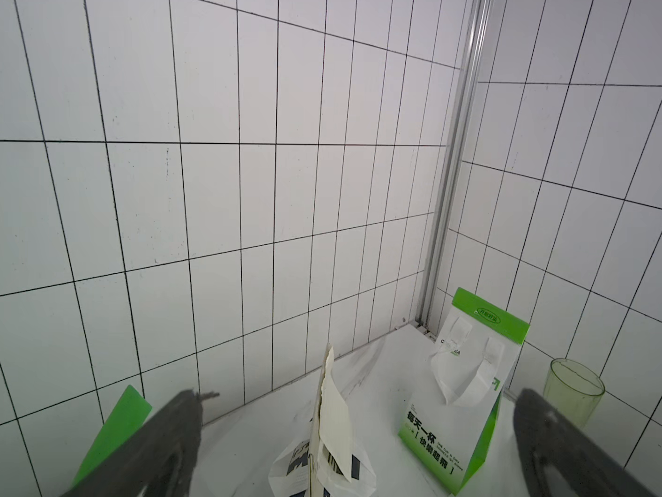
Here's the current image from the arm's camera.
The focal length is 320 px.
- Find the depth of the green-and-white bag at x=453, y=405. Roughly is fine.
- 19 inches.
